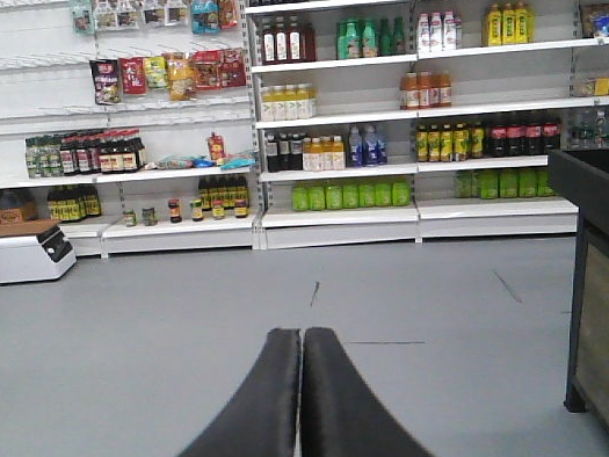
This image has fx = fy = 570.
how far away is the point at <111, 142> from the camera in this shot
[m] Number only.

3.28

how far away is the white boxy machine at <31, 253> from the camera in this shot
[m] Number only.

3.00

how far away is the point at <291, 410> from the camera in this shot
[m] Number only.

0.09

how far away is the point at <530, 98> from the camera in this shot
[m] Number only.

3.30

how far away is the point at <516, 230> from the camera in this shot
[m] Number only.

3.14

